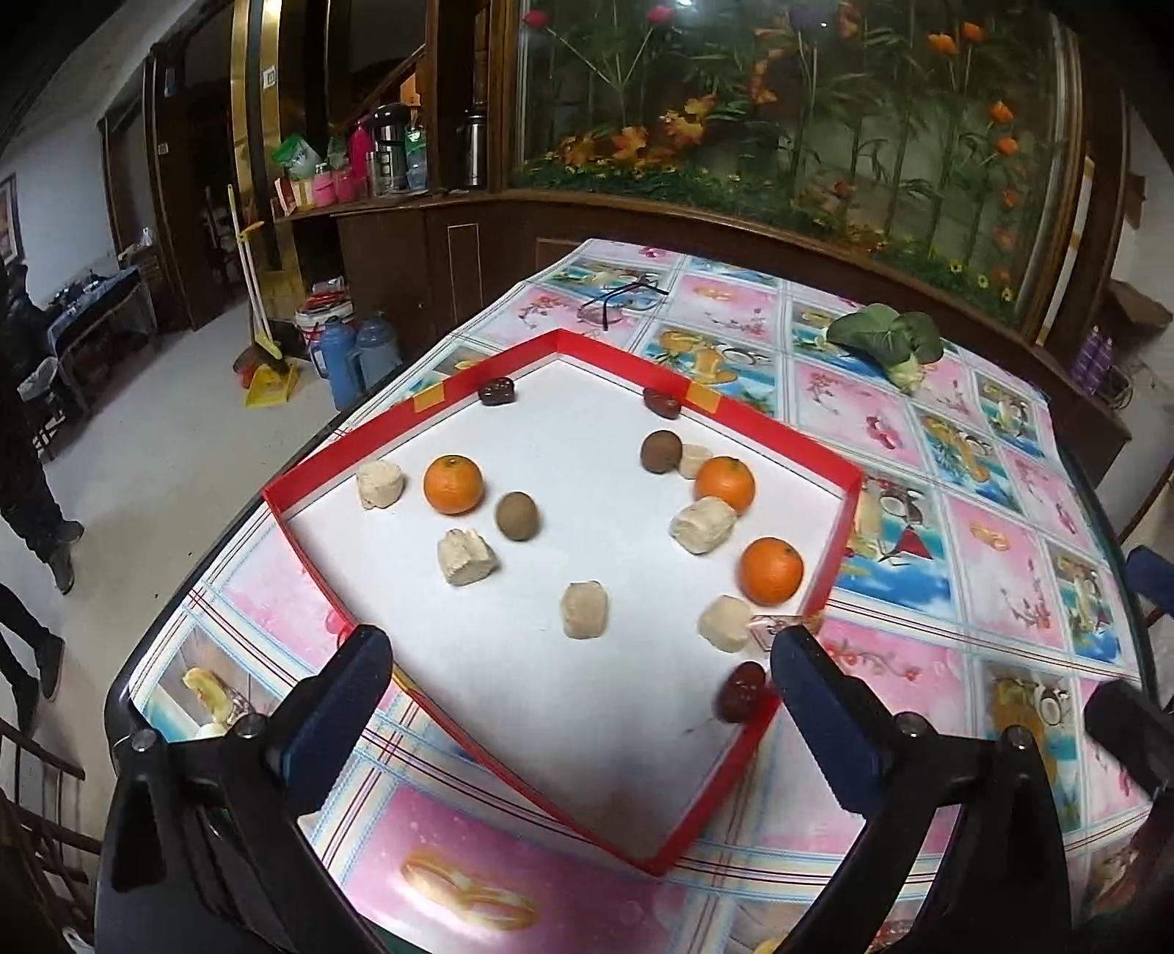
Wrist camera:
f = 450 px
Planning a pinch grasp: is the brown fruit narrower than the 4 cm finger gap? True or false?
true
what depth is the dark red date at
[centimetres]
around 16.4 cm
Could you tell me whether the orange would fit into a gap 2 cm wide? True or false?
false
